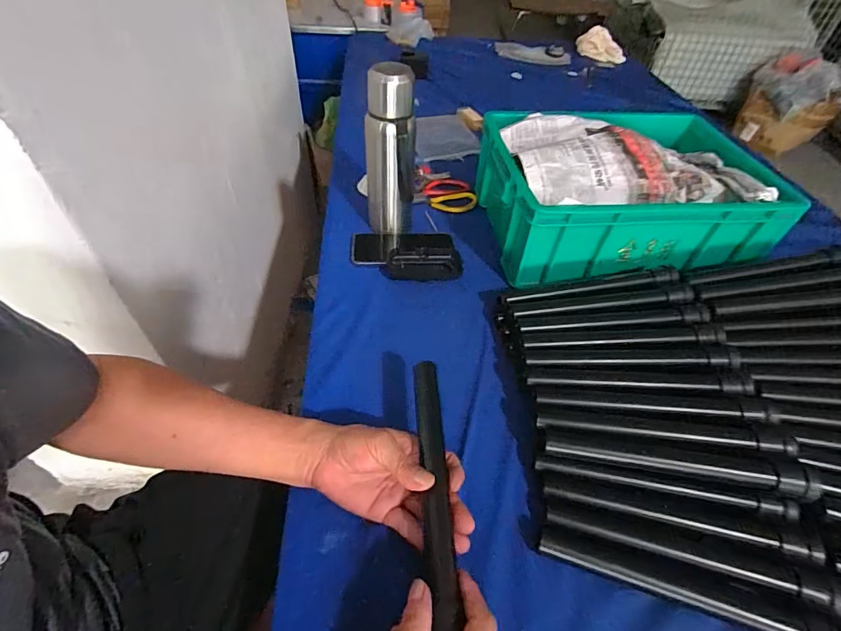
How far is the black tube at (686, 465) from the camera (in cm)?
41.2
